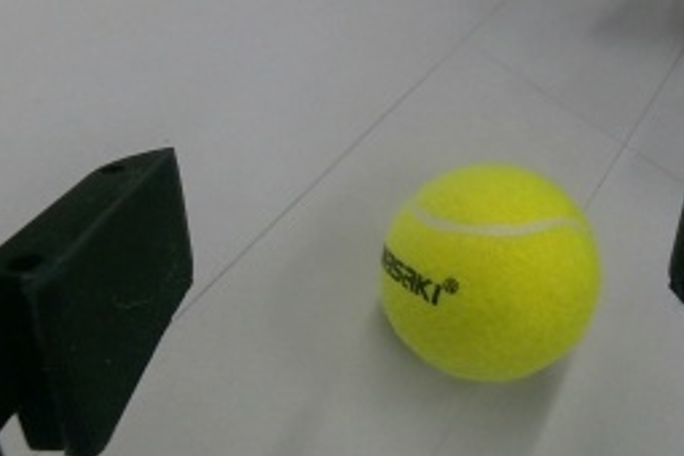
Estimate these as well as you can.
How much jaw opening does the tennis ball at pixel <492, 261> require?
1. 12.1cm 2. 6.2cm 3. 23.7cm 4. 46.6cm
2
